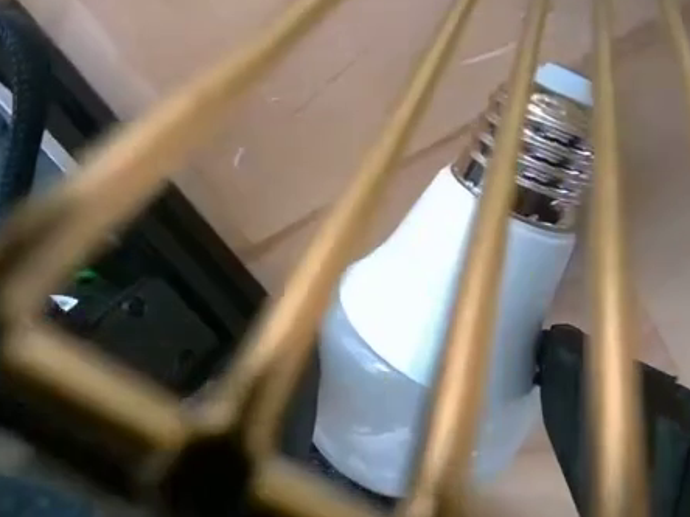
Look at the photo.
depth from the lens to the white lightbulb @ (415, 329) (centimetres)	9.5
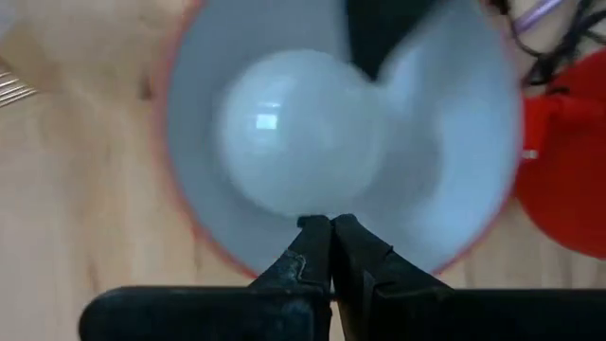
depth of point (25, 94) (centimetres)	18.7
